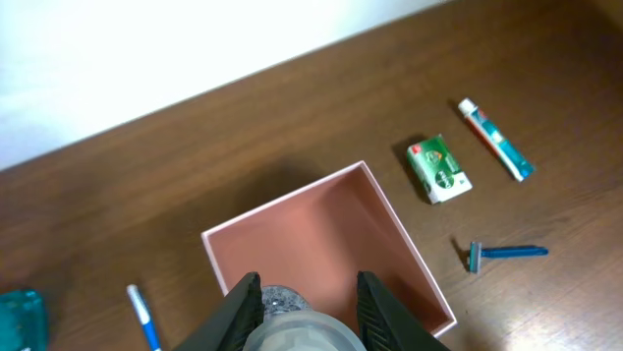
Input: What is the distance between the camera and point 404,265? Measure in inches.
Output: Approximately 14.6 inches.
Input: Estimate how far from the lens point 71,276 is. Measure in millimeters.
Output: Approximately 382 millimeters.
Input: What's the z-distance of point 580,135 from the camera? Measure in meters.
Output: Approximately 0.508 meters.
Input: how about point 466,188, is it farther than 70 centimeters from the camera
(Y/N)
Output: N.
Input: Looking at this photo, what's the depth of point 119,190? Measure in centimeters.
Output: Approximately 42.3 centimeters.
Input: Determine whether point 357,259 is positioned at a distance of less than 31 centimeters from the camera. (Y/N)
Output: N.
